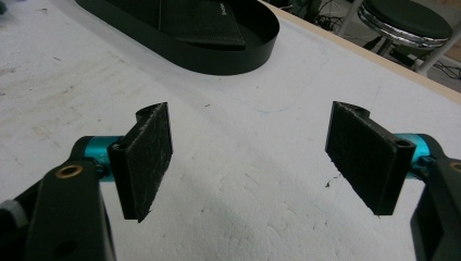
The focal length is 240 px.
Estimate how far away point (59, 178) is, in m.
0.065
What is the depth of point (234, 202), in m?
0.164
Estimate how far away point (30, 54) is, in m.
0.224
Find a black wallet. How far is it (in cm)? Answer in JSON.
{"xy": [197, 21], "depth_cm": 28.3}
